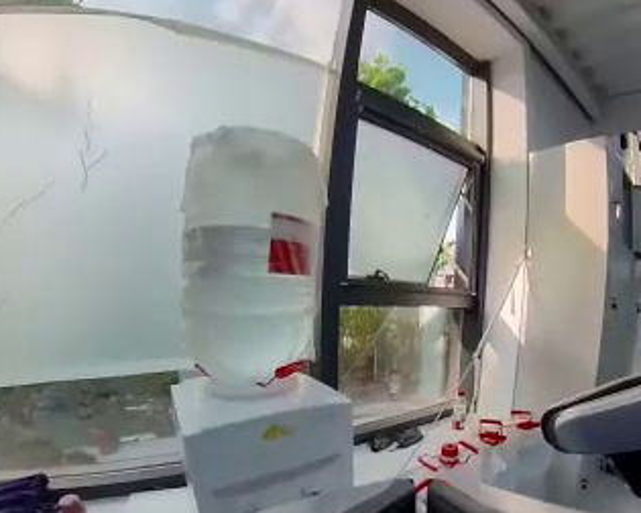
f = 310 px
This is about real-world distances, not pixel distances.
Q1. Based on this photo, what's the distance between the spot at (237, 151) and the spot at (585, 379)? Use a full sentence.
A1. Measured point to point, the spot at (237, 151) and the spot at (585, 379) are 149.7 centimeters apart.

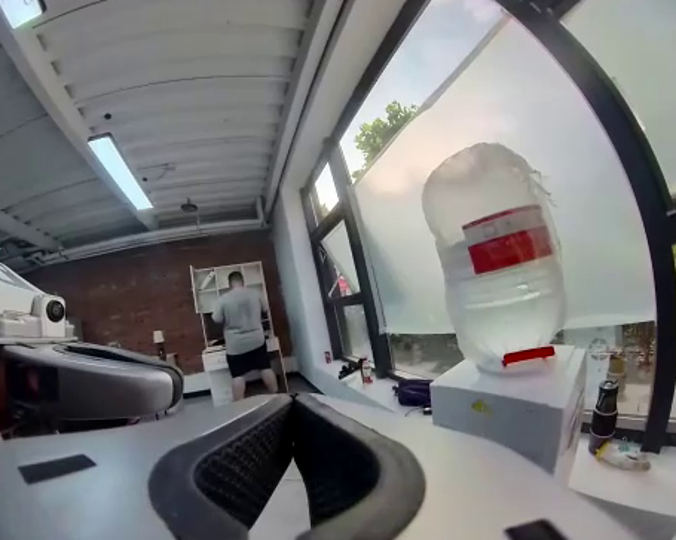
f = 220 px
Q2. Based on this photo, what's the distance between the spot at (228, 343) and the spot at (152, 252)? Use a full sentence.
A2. Measured point to point, the spot at (228, 343) and the spot at (152, 252) are 197.0 centimeters apart.

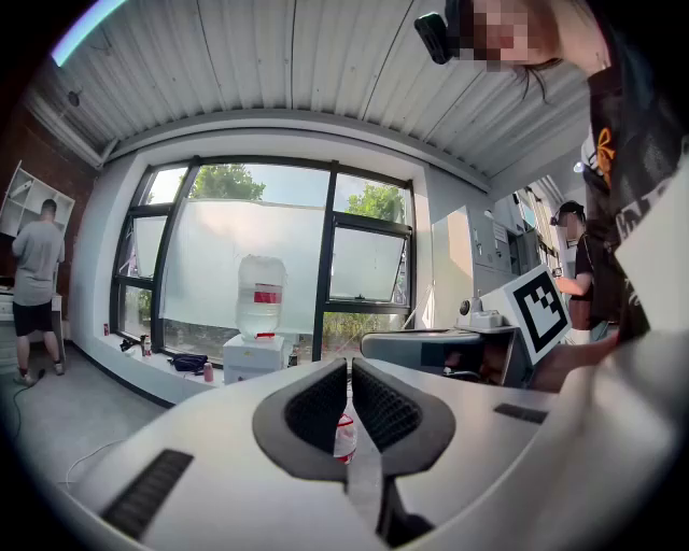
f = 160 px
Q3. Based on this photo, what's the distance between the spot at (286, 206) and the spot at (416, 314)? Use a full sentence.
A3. Measured point to point, the spot at (286, 206) and the spot at (416, 314) are 170.0 centimeters apart.

